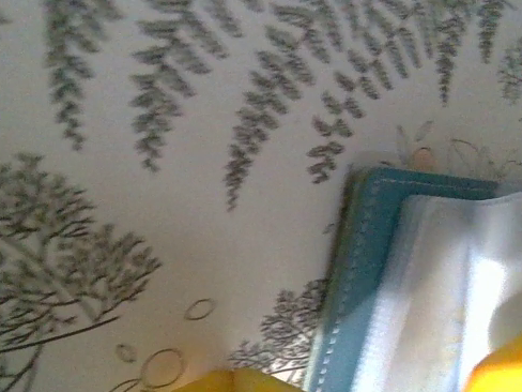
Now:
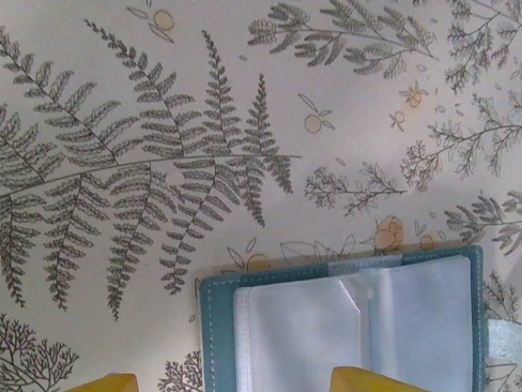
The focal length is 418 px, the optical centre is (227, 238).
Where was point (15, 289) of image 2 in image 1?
[67, 108]
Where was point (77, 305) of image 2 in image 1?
[176, 169]
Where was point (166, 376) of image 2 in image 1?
[274, 312]
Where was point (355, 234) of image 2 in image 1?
[519, 150]
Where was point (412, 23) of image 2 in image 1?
out of view
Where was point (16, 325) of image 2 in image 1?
[59, 185]
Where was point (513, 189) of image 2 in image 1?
out of view
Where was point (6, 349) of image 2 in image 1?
[34, 232]
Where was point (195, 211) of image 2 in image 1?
[379, 48]
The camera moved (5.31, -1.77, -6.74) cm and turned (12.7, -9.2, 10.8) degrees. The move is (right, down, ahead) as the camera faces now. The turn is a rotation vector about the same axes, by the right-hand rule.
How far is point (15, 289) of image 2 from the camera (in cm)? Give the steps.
Match in image 1: (67, 108)
Lens distortion: small
Corrected for the turn = (67, 108) rotated by (-12.7, 9.2, -10.8) degrees = (133, 231)
Parallax in x = 133 - 15 = 118 px
Pixels from centre = 133 - 227 = -94 px
Depth = (focal length * move right - pixels from centre * move ahead) / parallax = (418 * 5.31 - (-94) * (-6.74)) / 118 = (2219.58 - 633.56) / 118 = 1586.02 / 118 = 13.4 cm
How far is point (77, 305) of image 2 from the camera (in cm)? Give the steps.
Match in image 1: (176, 169)
Lens distortion: small
Corrected for the turn = (176, 169) rotated by (-12.7, 9.2, -10.8) degrees = (240, 266)
Parallax in x = 240 - 77 = 163 px
Pixels from centre = 240 - 227 = 13 px
Depth = (focal length * move right - pixels from centre * move ahead) / parallax = (418 * 5.31 - 13 * (-6.74)) / 163 = (2219.58 - (-87.62)) / 163 = 2307.2 / 163 = 14.2 cm
